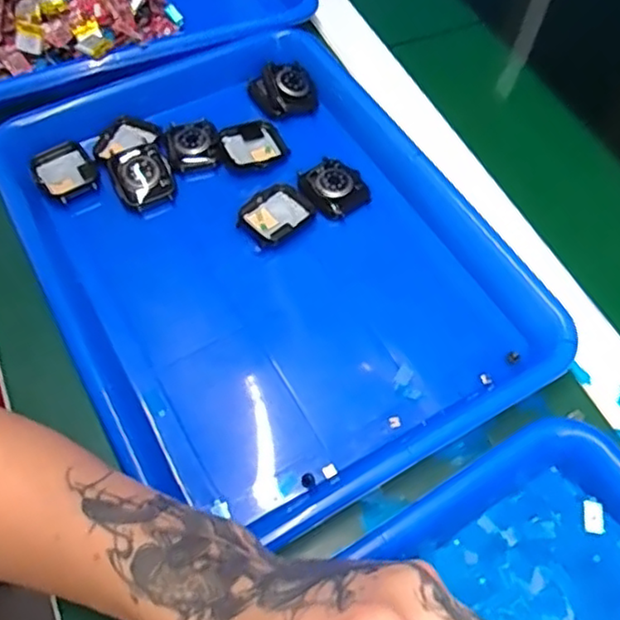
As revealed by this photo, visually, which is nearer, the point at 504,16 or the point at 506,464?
the point at 506,464

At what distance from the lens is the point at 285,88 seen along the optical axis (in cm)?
46.7

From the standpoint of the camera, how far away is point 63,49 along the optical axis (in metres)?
0.482

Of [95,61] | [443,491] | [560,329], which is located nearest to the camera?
[443,491]

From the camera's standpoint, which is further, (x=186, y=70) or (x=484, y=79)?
(x=484, y=79)

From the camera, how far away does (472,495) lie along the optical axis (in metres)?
0.322

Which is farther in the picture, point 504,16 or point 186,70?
point 504,16

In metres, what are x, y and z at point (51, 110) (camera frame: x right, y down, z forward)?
(-0.179, -0.138, 0.448)

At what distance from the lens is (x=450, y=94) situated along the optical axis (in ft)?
3.422

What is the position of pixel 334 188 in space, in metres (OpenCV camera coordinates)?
(0.016, -0.081, 0.429)

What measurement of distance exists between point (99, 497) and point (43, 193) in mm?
243

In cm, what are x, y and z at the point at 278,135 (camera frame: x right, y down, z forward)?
(-2.2, -12.4, 46.0)

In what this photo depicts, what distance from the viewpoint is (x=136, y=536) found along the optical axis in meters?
0.251

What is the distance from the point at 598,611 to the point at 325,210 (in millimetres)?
270

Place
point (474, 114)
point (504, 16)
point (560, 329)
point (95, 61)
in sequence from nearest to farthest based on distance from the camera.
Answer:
point (560, 329) → point (95, 61) → point (504, 16) → point (474, 114)

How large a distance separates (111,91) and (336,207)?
0.182 meters

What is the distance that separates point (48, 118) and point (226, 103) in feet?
0.416

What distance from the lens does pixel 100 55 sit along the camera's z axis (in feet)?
1.519

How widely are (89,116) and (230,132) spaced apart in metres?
0.100

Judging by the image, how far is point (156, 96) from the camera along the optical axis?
0.466m

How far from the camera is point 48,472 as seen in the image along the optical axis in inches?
10.96

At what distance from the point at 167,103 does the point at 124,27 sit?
0.072 m

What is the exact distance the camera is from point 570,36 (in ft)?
3.140
